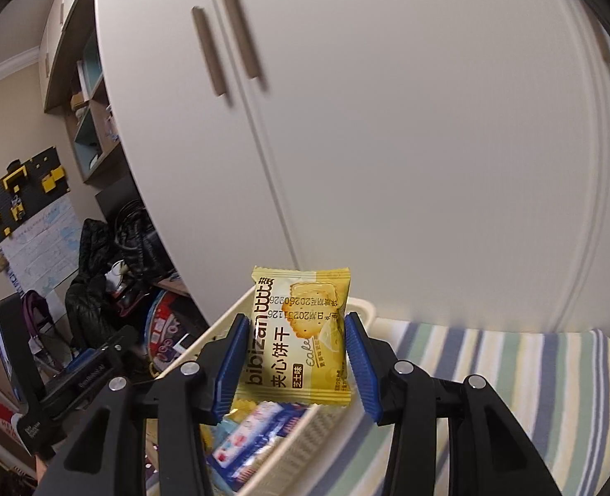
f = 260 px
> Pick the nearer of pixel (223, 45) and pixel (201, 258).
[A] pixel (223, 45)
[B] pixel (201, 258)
[A]
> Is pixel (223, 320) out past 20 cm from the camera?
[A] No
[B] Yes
[B]
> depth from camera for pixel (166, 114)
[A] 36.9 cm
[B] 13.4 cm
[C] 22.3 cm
[A]
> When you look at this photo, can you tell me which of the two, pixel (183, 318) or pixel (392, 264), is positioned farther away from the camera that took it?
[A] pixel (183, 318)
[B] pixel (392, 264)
[A]
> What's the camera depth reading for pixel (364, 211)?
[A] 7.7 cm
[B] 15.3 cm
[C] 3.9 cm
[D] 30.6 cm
[D]
